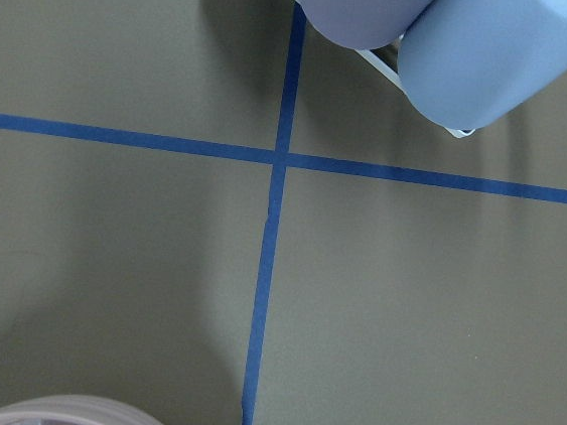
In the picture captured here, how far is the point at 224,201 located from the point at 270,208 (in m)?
0.034

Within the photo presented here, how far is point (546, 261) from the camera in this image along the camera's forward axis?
0.342 m

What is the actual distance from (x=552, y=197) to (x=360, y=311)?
0.547ft

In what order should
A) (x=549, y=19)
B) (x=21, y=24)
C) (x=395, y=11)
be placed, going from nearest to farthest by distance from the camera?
(x=549, y=19), (x=395, y=11), (x=21, y=24)

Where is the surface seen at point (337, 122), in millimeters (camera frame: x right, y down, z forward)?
(40, -66, 336)

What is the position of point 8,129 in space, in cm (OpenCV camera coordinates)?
(-19.3, -5.9, 33.3)

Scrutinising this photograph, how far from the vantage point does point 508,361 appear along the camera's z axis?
1.129ft

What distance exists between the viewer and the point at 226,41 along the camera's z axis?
0.333 meters

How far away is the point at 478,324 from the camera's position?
343 millimetres

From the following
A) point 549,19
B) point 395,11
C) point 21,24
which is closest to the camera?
point 549,19

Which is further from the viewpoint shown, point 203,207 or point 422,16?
point 203,207

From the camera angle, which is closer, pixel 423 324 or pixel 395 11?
pixel 395 11

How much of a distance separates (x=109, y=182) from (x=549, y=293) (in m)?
0.333

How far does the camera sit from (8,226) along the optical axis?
33.6 cm

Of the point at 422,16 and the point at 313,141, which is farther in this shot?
the point at 313,141

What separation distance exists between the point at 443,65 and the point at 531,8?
56 millimetres

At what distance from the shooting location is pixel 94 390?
34.0 centimetres

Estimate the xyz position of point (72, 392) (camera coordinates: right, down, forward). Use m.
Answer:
(-0.151, 0.129, 0.340)

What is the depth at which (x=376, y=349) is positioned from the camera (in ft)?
1.124

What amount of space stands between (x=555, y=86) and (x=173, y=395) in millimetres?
361

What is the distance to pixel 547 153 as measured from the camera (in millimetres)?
339

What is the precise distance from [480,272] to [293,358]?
0.152 meters

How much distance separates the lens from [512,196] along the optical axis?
0.340 meters
